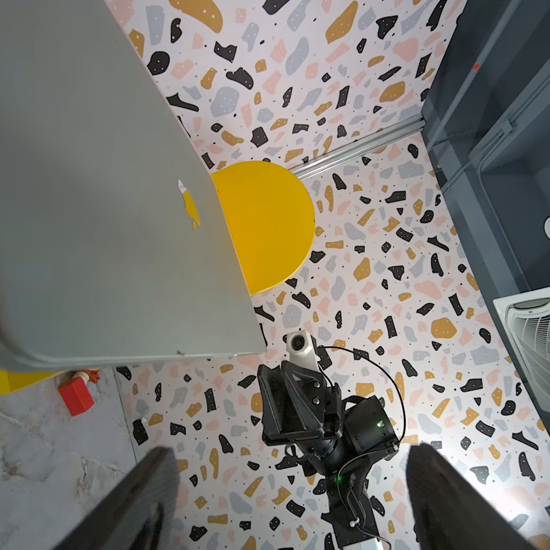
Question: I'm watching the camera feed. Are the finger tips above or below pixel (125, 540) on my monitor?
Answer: Above.

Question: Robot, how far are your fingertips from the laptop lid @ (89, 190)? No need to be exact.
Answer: About 11 cm.

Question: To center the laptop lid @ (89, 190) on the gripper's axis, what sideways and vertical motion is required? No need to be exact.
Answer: 7 cm to the left, 7 cm up.

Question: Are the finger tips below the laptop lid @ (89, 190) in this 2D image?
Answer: Yes.

